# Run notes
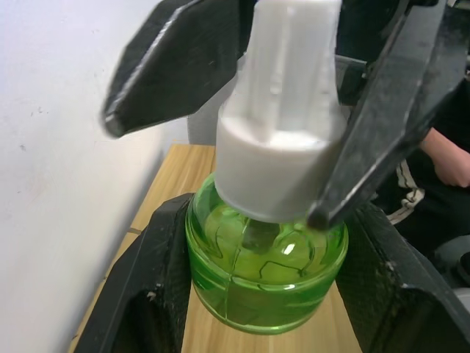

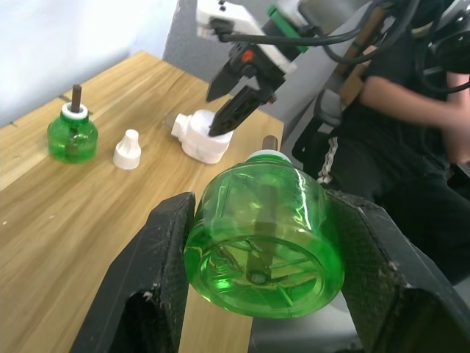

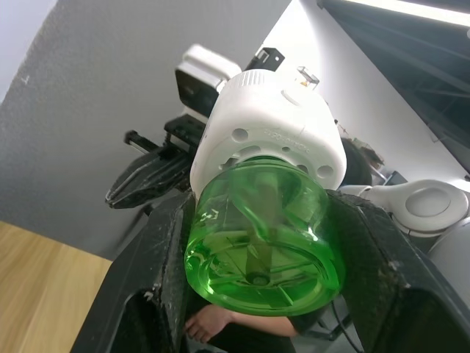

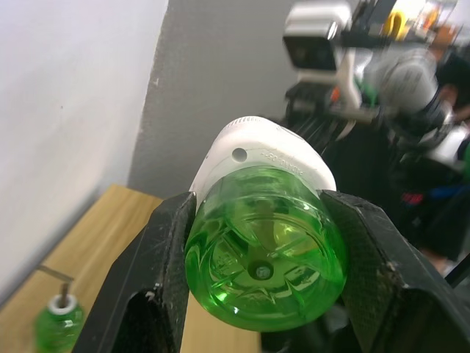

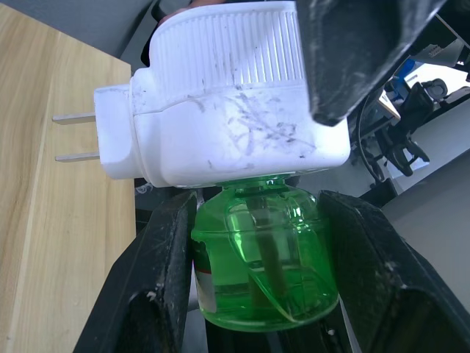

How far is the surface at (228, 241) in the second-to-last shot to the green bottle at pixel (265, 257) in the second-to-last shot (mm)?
11 millimeters
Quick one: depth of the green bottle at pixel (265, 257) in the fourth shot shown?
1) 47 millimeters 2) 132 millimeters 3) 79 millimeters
3)
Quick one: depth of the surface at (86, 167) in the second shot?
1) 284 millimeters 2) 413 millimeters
1)
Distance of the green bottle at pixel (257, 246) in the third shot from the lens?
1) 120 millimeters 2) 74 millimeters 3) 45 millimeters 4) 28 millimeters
2)
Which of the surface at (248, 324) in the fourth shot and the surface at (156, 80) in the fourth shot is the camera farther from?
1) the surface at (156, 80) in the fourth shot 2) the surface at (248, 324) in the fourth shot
1)
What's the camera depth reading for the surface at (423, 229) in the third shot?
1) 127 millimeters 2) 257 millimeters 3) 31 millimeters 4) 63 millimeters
2)
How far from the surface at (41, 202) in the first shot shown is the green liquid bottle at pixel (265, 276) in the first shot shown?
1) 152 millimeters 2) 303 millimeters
2)
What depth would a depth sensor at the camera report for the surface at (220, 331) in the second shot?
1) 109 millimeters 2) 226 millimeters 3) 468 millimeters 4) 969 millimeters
2)
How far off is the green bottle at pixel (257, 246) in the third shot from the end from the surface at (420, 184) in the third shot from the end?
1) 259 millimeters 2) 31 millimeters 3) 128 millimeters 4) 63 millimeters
1)
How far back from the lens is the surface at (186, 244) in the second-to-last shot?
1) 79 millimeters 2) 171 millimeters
1)
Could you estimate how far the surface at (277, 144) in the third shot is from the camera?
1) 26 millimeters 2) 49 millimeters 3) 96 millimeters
3)
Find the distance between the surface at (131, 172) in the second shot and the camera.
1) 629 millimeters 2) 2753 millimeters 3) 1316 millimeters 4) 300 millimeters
4)
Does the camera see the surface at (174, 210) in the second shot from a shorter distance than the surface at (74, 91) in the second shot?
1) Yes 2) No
1)
